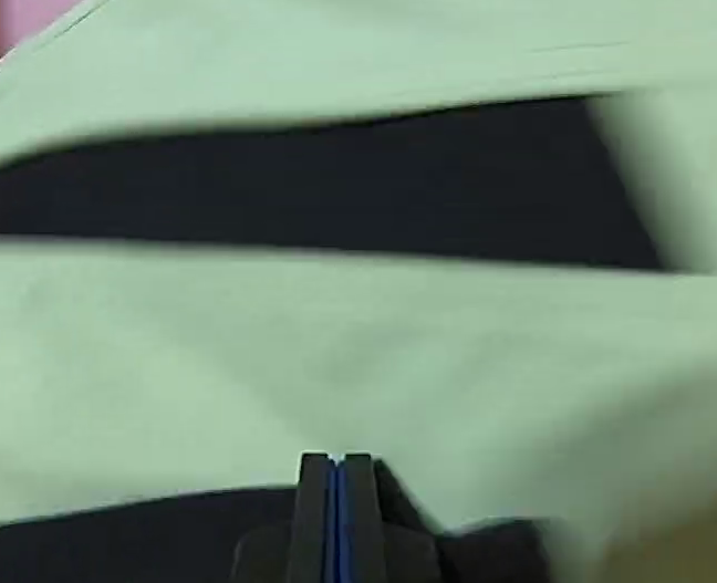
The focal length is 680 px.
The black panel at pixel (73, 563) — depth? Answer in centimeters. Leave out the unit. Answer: 13.2
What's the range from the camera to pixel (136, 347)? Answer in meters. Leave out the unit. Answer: 0.144
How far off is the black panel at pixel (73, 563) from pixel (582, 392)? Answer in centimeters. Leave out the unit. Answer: 11.2
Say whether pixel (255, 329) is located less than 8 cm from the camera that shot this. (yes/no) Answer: No.
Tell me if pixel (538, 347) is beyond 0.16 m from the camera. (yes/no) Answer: No.
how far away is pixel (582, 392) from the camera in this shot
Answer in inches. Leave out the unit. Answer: 4.1
